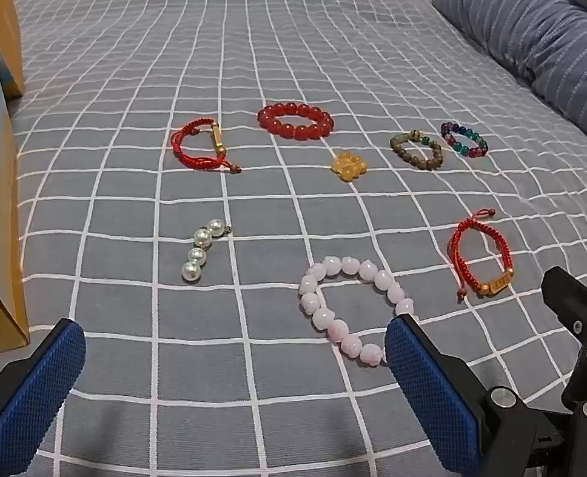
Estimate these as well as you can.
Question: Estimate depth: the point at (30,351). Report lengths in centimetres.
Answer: 16.0 cm

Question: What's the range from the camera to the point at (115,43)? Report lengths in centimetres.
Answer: 53.8 cm

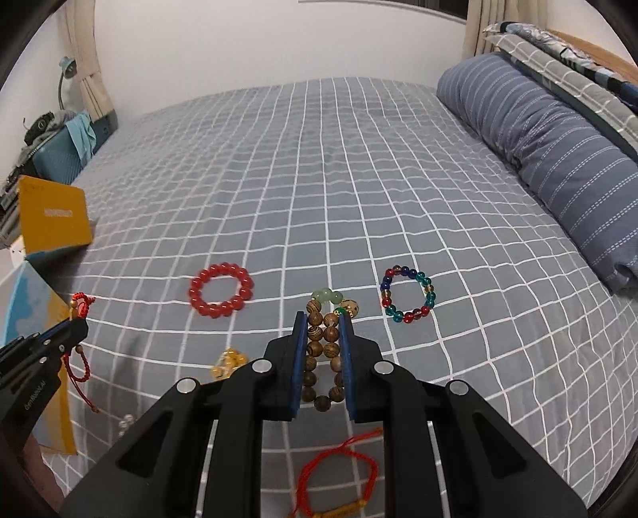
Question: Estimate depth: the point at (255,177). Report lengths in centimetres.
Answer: 41.4 cm

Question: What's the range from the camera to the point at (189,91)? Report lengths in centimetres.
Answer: 75.4 cm

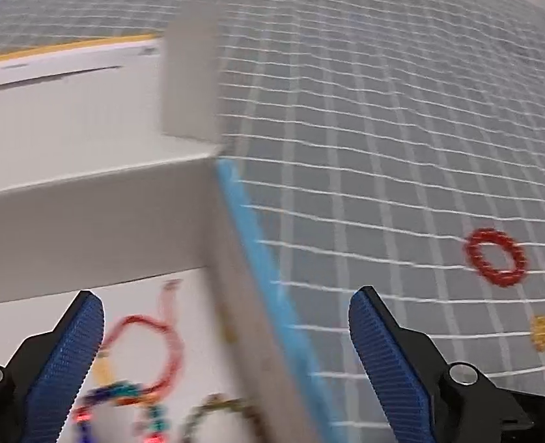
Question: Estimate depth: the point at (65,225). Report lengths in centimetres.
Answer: 22.4 cm

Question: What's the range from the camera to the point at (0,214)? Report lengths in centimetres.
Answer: 19.6 cm

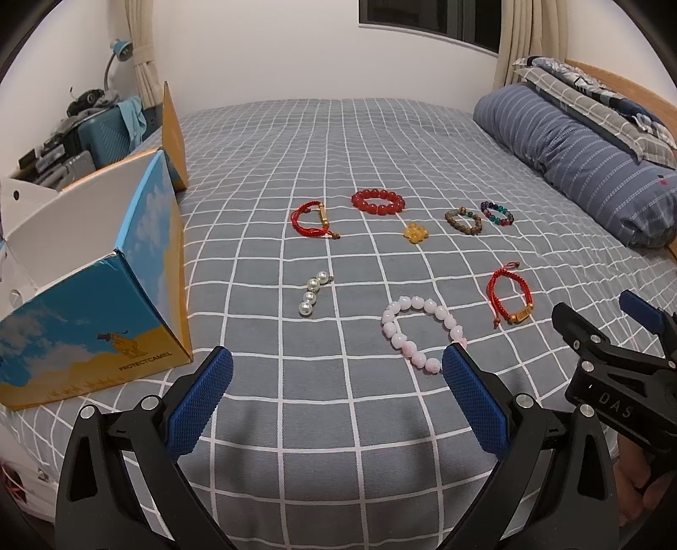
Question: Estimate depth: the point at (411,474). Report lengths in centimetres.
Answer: 12.4 cm

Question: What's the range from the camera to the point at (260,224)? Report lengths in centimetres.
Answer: 31.2 cm

